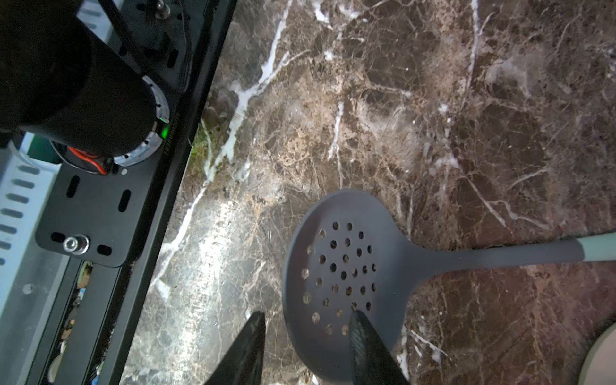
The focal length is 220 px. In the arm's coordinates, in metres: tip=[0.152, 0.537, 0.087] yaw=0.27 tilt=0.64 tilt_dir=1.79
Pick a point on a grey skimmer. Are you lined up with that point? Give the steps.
Grey skimmer: at (343, 273)
Where the gripper would land if it went straight down: (304, 305)
Gap right in the picture ≈ 0.026 m
Gap up in the picture ≈ 0.014 m
Picture right, in the arm's axes = (cos(yaw), sin(yaw)) = (cos(0.27), sin(0.27)) = (0.964, 0.267)
Picture up, in the arm's axes = (-sin(yaw), cos(yaw)) = (-0.267, 0.964)
Move = gap right * picture right + gap up * picture up = 0.026 * (0.964, 0.267) + 0.014 * (-0.267, 0.964) = (0.021, 0.020) m
New position = tip + move = (0.152, 0.537) + (0.021, 0.020) = (0.173, 0.557) m
Length of the move = sqrt(0.021^2 + 0.020^2) = 0.029 m
Lined up (within 0.02 m)? 0.029 >= 0.02, so no
